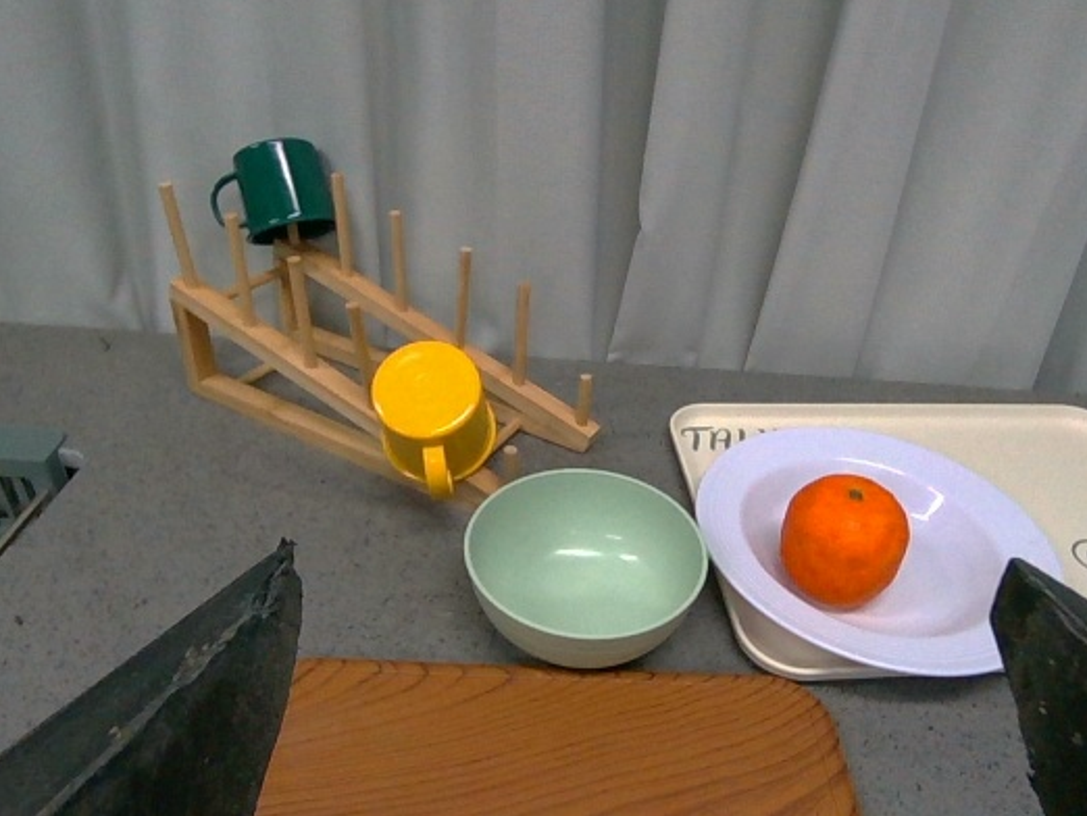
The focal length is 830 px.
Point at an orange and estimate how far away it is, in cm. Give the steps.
Position in the image: (846, 540)
Edge pixels: (812, 599), (872, 479)
Span in pixels = √((872 − 812)² + (599 − 479)²) = 134 px
Actual span ≈ 7.9 cm
Distance from the camera = focal length × actual span / span in pixels = 830 × 7.9 / 134 = 48.9 cm
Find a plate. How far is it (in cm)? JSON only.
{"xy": [961, 585], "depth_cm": 52.8}
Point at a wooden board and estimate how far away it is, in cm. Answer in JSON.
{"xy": [546, 796], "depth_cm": 38.0}
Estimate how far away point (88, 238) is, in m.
0.71
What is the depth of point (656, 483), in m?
0.61
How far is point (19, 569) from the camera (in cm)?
49.7
